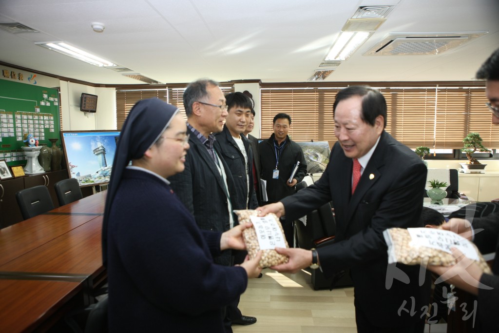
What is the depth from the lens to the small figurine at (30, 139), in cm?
485.5
